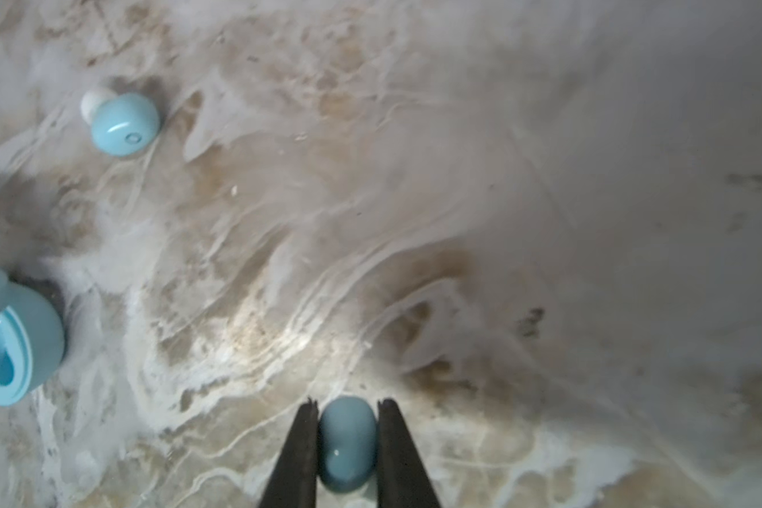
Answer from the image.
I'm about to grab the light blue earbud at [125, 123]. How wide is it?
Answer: 0.020 m
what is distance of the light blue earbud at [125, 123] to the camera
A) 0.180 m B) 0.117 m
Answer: B
